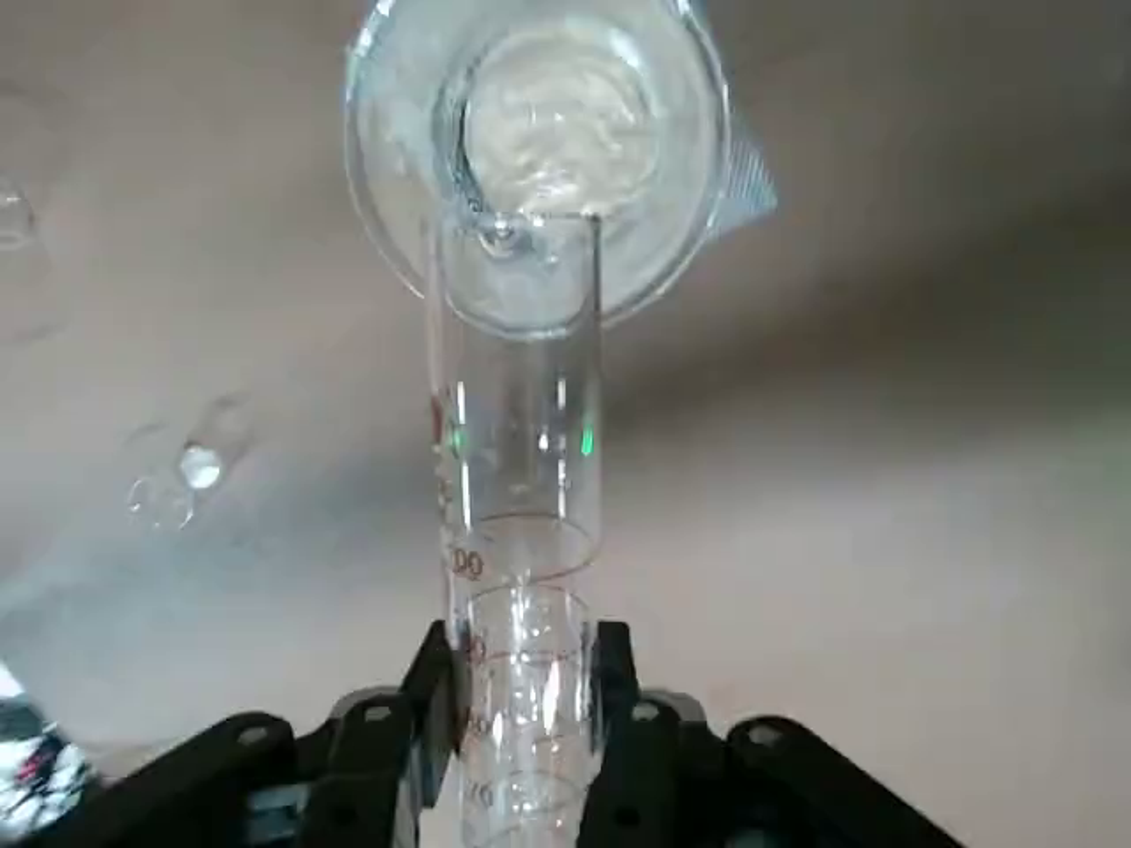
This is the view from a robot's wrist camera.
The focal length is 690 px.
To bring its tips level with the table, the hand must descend 29.7 centimetres.
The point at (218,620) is 0.0 centimetres above the table.
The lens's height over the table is 41.9 centimetres.
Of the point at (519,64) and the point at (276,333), the point at (519,64) is higher.
